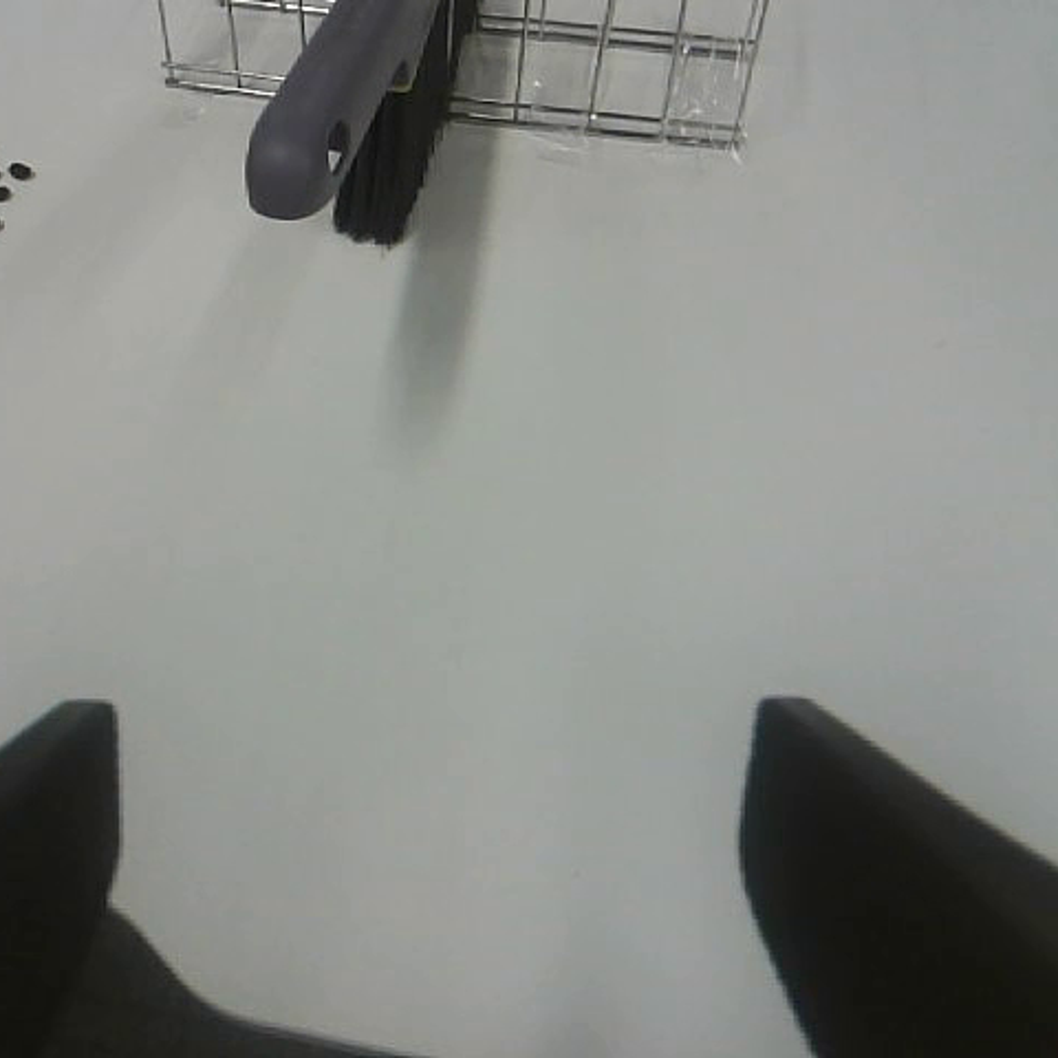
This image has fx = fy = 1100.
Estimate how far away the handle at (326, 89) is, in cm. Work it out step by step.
Actual size ≈ 3.1 cm
Edges: (293, 68), (371, 118)
Apparent size = √((371 − 293)² + (118 − 68)²) = 93 px
Distance from the camera = focal length × actual size / apparent size = 1100 × 3.1 / 93 = 36.7 cm
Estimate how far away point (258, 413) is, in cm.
45.4
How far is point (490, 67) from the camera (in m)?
0.595
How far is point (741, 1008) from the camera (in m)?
0.324
